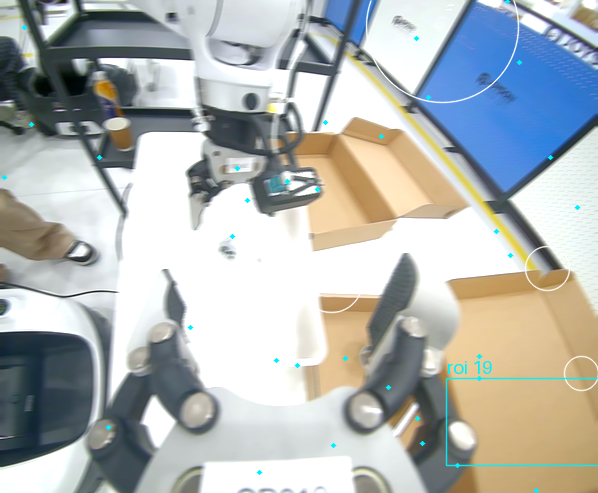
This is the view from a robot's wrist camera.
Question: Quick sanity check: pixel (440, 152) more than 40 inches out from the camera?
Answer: Yes

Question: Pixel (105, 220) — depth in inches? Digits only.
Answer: 44.9

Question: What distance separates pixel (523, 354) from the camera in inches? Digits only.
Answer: 12.1

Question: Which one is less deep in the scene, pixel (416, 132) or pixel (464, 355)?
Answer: pixel (464, 355)

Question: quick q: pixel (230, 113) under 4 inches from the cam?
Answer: No

